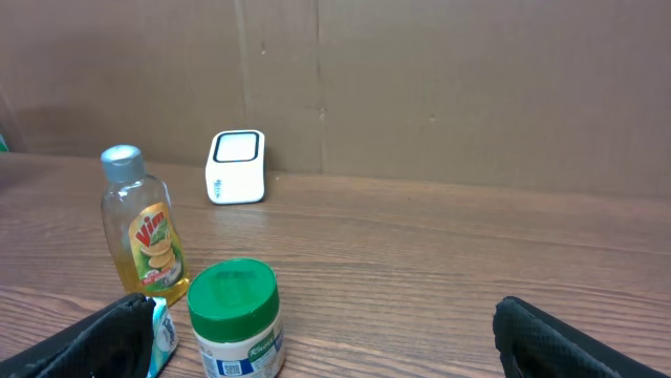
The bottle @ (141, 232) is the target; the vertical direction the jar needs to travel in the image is up.
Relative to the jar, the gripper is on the right.
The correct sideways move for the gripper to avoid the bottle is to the right.
